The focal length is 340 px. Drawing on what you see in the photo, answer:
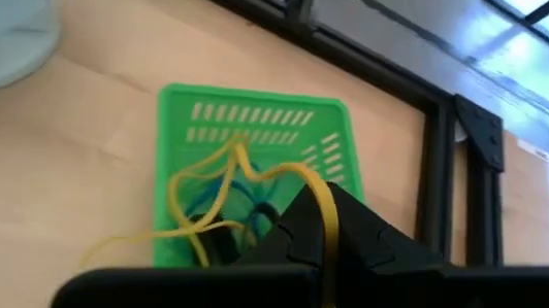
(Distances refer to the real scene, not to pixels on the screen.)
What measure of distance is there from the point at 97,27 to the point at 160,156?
0.132 meters

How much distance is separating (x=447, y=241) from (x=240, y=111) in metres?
0.187

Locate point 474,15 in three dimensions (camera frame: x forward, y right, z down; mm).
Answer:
(1960, 1231, -852)

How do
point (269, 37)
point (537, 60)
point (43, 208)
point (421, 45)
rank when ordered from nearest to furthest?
point (43, 208) → point (269, 37) → point (421, 45) → point (537, 60)

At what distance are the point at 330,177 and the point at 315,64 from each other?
118 mm

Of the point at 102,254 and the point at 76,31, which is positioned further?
the point at 76,31

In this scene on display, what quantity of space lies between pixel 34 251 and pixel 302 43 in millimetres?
233

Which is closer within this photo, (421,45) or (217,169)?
(217,169)

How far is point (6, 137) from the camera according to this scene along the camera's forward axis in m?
0.195

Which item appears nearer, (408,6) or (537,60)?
(408,6)

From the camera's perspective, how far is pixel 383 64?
0.961ft

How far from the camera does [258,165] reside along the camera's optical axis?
0.782ft

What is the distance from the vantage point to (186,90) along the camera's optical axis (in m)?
0.177

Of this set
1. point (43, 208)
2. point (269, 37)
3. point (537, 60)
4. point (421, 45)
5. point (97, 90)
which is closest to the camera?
point (43, 208)

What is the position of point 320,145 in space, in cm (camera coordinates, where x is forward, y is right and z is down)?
(22.8, 3.2, -0.6)

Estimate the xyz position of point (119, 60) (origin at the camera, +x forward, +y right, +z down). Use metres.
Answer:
(0.231, -0.105, -0.064)

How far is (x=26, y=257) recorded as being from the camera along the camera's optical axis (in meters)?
0.181

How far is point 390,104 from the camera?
306mm

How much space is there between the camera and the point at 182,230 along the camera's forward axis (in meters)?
0.166

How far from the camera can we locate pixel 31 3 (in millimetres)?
171

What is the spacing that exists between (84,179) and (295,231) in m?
0.173

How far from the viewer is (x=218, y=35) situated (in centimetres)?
26.5

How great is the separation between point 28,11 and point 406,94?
0.915 feet
